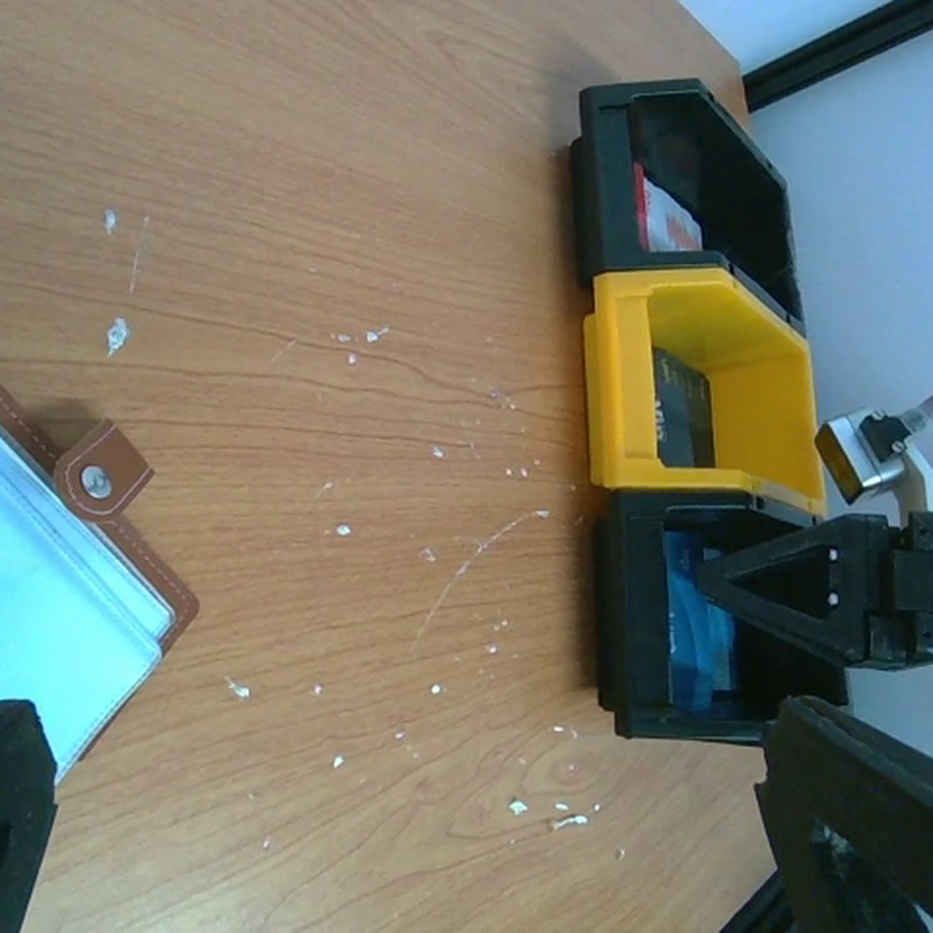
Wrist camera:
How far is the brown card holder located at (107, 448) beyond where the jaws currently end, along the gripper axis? 4.9 inches in the pointing direction.
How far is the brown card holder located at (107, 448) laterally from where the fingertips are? About 3.3 inches left.
